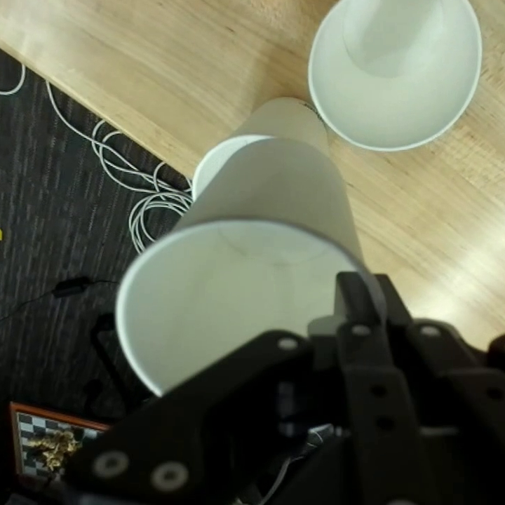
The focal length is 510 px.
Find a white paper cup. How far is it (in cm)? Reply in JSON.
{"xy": [387, 113], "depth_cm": 28.0}
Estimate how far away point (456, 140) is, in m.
0.33
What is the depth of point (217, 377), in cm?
10.6
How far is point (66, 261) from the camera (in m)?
1.79
